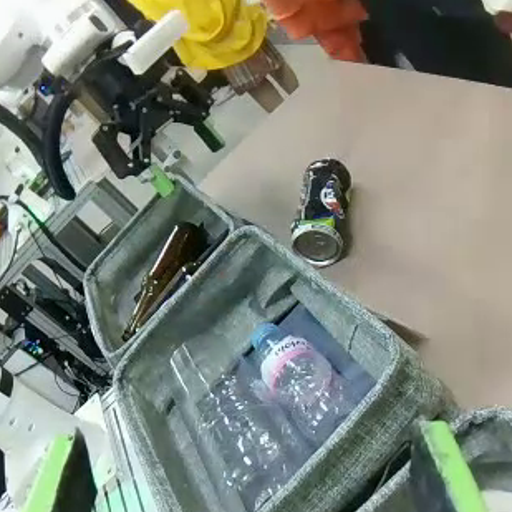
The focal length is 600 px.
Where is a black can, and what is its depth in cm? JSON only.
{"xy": [320, 229], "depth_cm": 62.9}
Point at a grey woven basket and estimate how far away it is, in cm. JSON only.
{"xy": [254, 279], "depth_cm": 63.2}
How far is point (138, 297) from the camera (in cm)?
91.1
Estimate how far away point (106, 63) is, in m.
0.579
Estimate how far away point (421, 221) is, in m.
0.598
